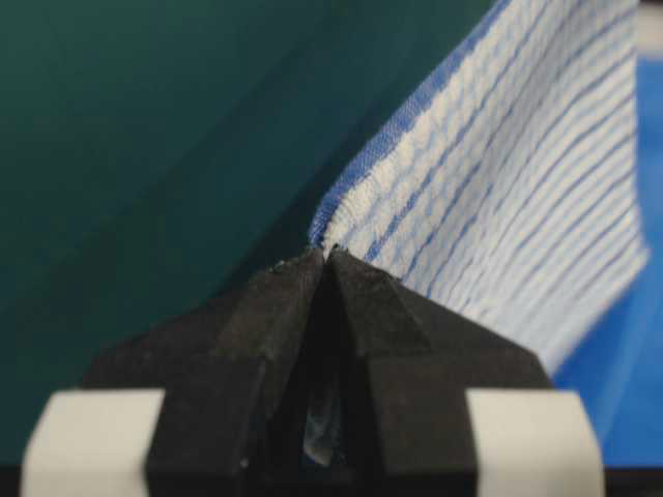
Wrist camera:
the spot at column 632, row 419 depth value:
38.3 centimetres
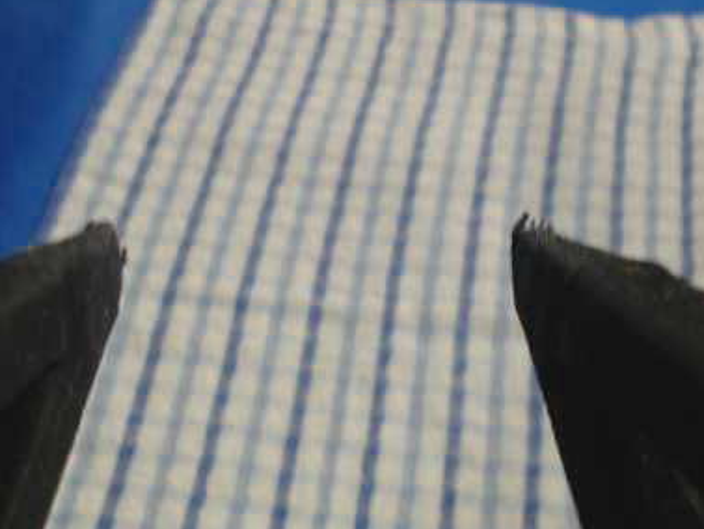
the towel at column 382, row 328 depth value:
41.1 centimetres
